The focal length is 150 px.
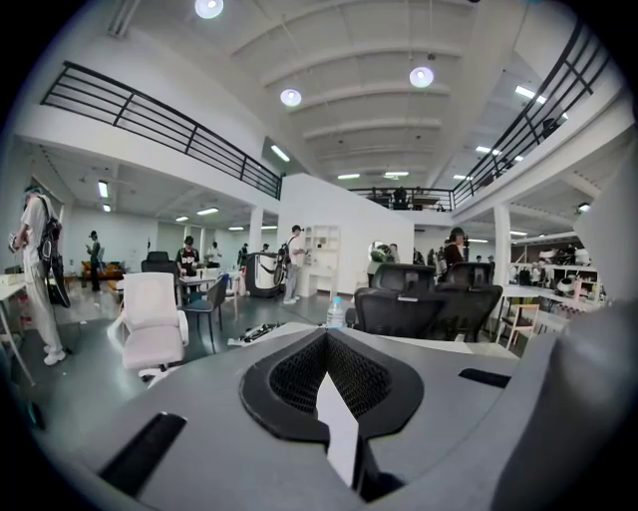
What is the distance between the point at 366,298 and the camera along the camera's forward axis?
0.76m

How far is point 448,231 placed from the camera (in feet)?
13.58

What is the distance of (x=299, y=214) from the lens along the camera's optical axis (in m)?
4.09

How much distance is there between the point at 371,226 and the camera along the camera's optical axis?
11.817 ft

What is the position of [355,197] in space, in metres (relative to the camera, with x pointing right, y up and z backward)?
(0.850, 1.498, -3.733)

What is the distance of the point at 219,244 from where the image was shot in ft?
16.76

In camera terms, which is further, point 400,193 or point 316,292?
point 400,193

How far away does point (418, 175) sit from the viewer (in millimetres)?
5726

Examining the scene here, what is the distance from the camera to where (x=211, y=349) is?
48.96 inches

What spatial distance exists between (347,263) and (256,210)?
2788mm

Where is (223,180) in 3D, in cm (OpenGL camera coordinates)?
(-216.6, 163.5, -276.5)

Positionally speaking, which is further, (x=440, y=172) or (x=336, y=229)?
(x=440, y=172)

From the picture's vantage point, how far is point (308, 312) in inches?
101.24

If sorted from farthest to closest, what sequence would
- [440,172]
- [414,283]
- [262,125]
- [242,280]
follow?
1. [440,172]
2. [262,125]
3. [242,280]
4. [414,283]

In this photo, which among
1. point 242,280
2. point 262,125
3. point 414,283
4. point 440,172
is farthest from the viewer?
point 440,172

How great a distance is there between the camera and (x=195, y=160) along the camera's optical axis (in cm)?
210.8

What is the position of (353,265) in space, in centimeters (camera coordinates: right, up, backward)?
(75.8, -28.0, -366.6)

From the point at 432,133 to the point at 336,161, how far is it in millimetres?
3940

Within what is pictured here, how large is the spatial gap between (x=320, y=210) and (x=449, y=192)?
441.8 cm

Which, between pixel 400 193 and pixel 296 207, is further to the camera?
pixel 400 193

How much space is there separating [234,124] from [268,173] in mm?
1673

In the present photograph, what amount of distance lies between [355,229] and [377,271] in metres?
3.03

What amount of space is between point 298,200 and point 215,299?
345.6cm
